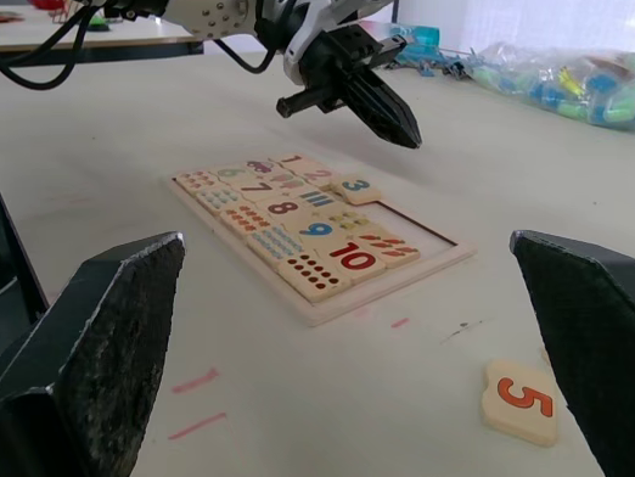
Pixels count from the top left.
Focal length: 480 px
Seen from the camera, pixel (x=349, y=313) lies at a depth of 23.8 cm.
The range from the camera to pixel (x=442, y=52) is 81.4 cm.
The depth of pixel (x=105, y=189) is 34.7 cm.
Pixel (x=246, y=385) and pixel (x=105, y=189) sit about 22.3 cm from each other.
